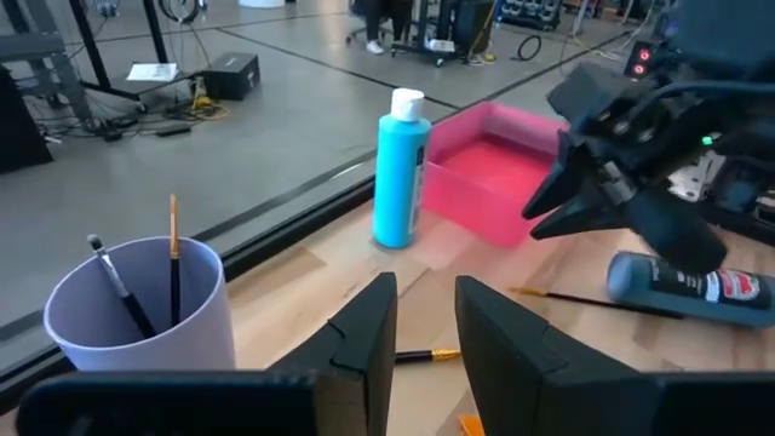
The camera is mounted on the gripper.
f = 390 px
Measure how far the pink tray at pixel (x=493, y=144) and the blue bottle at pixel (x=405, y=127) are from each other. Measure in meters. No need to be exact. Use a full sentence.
A straight line from the pink tray at pixel (x=493, y=144) to the blue bottle at pixel (x=405, y=127) would be 0.34 meters long.

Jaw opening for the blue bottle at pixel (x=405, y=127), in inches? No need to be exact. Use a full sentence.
Side to side, the width of the blue bottle at pixel (x=405, y=127) is about 2 inches.

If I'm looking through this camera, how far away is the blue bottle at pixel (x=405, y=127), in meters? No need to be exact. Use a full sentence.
The camera is separated from the blue bottle at pixel (x=405, y=127) by 0.35 meters.

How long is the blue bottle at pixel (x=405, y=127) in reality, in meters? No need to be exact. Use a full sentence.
At full length, the blue bottle at pixel (x=405, y=127) measures close to 0.16 meters.

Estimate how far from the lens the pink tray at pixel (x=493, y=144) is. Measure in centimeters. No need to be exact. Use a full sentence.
Looking through the camera, the pink tray at pixel (x=493, y=144) is about 65 centimeters away.

